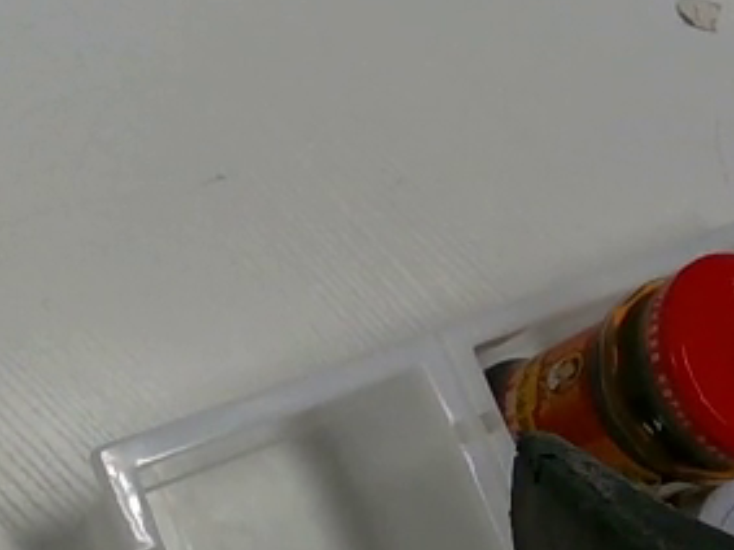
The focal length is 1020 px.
- Tell me how far it is between pixel (644, 289) and pixel (452, 14). Give it in millimeters.
- 223 mm
- how far between pixel (201, 330) and pixel (76, 460)
Give it in millimeters.
- 70 mm
- How much further away from here is pixel (452, 14) than pixel (201, 330) in millimeters?
- 116 mm
- Which is the more faraway one, pixel (717, 50) or pixel (584, 195)?
- pixel (717, 50)
- What's the spatial distance between pixel (717, 50) and pixel (133, 123) in millimeters?
- 330 mm
- which is deeper pixel (133, 123) or pixel (644, 289)
- pixel (133, 123)
- What's the distance from my viewpoint to pixel (76, 460) in millimeters?
- 345 mm
